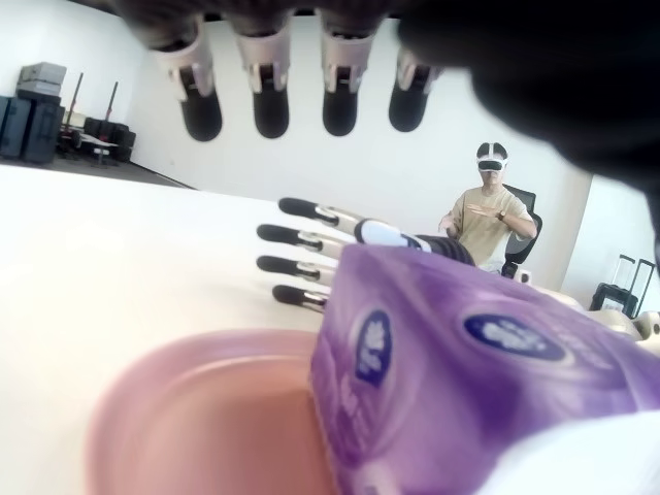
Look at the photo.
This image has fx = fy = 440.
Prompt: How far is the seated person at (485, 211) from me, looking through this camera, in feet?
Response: 6.7

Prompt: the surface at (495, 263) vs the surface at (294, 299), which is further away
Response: surface at (495, 263)

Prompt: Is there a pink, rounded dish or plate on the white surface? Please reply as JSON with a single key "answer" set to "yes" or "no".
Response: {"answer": "yes"}

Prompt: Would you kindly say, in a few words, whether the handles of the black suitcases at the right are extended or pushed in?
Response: Extended upward

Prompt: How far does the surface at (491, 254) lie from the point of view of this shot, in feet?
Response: 6.7

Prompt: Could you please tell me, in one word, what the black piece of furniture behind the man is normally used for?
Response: Sitting

